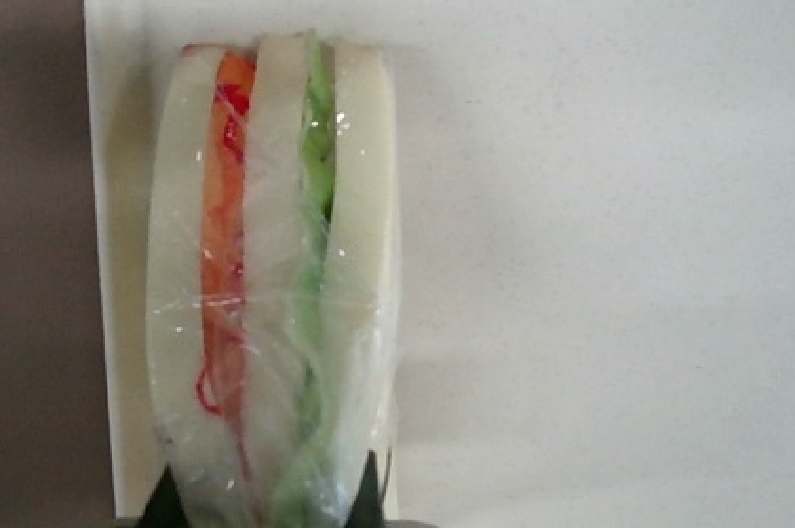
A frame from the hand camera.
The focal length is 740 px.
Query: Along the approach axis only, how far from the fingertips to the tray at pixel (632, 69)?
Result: 2.9 cm forward.
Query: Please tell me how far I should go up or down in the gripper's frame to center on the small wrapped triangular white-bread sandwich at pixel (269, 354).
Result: Offset is 4.1 cm up.
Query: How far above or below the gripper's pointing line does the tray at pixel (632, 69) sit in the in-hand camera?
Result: 9.2 cm up relative to the gripper axis.
